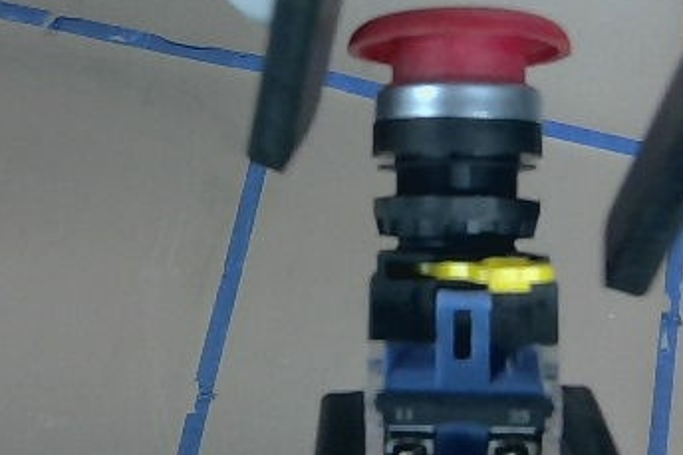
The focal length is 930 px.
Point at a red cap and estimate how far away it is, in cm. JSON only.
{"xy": [437, 44], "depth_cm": 14.7}
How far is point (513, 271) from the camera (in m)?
0.139
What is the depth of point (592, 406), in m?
0.151
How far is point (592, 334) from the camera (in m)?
0.491
